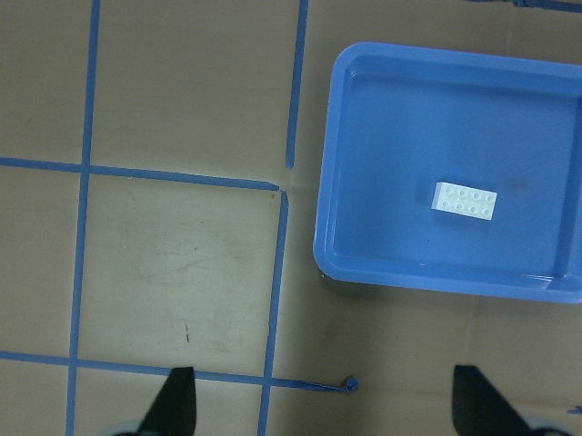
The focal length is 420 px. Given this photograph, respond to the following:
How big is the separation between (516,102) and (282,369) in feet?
1.39

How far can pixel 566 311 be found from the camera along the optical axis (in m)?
0.51

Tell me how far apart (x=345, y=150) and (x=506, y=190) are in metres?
0.20

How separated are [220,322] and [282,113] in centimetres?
26.5

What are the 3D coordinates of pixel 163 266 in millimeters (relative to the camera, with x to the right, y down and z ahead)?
(-160, 60, 512)

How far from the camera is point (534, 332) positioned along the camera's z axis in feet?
1.69

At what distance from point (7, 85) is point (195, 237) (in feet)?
0.94

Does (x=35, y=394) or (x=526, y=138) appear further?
(x=35, y=394)

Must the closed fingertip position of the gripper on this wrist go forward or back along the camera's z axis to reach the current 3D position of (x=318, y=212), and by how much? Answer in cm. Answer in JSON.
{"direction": "forward", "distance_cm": 31.0}

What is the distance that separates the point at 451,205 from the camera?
1.576 ft

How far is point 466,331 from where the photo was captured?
0.51m

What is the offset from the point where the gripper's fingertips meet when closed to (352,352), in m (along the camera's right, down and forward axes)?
(0.059, 0.109, 0.357)

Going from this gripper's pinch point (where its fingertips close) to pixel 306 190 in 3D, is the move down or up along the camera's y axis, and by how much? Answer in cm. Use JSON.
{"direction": "up", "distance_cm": 9.1}

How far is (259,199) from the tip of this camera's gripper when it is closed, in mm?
356

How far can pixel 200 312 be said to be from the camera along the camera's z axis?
1.691 feet

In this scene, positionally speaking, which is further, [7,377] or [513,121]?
[7,377]

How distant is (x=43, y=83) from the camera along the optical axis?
49.6 centimetres

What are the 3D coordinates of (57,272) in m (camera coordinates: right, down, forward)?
(-0.290, 0.067, 0.513)

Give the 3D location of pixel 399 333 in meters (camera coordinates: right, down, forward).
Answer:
(0.128, 0.143, 0.515)

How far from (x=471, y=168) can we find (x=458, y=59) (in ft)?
0.41

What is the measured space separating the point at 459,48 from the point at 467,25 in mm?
27

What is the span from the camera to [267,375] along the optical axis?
20.51 inches

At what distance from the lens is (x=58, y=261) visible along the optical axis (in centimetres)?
51.2

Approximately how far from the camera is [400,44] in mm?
487

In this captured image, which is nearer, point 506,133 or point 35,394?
point 506,133
